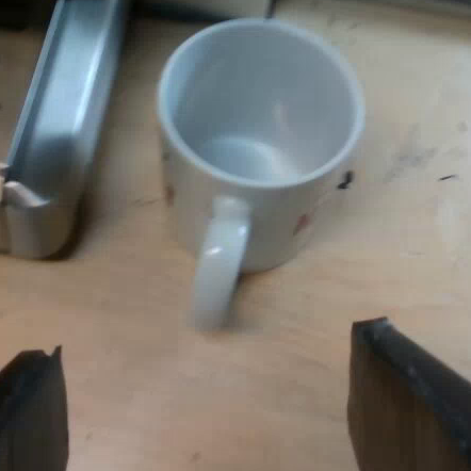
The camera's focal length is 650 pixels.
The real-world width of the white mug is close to 76 mm.
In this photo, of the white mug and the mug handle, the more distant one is the white mug.
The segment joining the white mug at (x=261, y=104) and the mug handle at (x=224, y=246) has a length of 99 mm.
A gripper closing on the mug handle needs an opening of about 16 mm.
